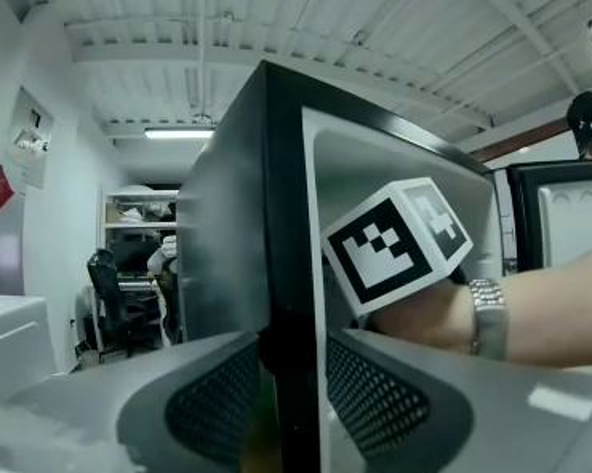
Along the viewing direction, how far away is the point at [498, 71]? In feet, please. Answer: 6.4 ft
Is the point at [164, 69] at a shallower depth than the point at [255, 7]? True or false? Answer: false
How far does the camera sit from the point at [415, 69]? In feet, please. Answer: 7.1 ft
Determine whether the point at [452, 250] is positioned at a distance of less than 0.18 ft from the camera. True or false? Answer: false
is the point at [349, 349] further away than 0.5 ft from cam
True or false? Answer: false
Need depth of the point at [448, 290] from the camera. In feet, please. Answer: 0.5 ft
